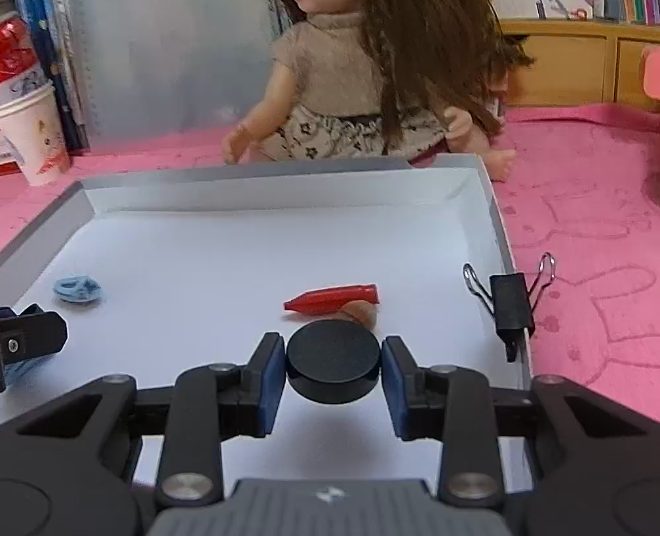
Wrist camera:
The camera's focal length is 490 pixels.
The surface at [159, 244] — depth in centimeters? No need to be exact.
32 cm
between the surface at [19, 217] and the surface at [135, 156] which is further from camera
The surface at [135, 156]
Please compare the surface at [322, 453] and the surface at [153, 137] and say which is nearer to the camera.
The surface at [322, 453]
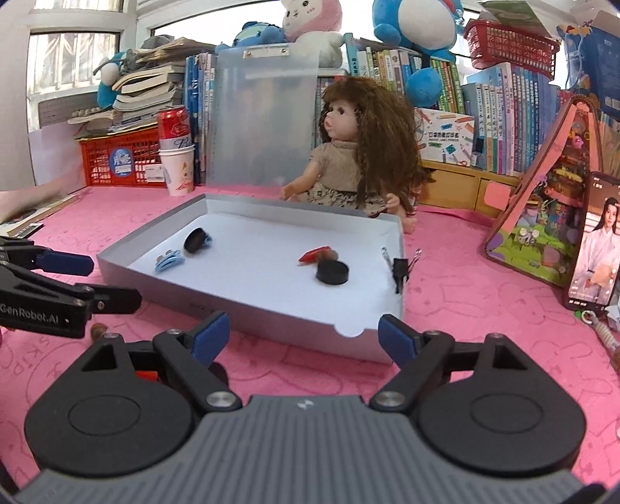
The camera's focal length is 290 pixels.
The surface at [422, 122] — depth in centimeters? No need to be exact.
46 cm
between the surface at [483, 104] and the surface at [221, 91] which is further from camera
The surface at [221, 91]
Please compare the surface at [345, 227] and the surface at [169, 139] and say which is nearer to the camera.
The surface at [345, 227]
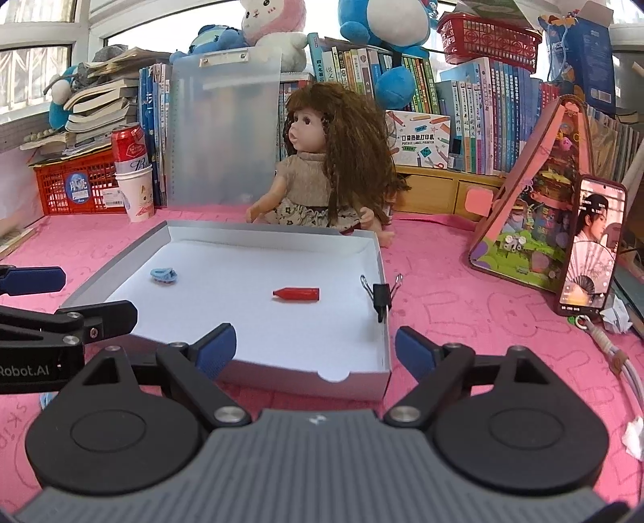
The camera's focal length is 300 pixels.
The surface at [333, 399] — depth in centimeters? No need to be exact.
20 cm
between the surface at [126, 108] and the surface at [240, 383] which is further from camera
The surface at [126, 108]
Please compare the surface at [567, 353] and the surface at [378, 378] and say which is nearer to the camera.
The surface at [378, 378]
